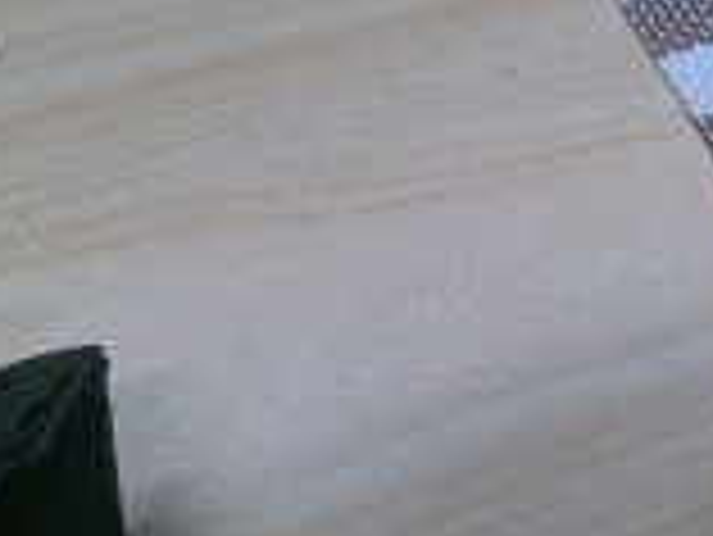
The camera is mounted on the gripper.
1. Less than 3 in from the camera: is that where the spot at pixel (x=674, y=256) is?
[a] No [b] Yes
[a]
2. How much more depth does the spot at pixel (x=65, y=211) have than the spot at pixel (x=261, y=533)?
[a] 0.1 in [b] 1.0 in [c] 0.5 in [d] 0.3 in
[b]
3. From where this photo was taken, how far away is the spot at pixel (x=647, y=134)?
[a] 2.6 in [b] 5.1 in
[b]
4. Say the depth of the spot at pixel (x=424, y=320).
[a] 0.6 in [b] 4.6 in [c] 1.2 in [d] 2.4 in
[b]
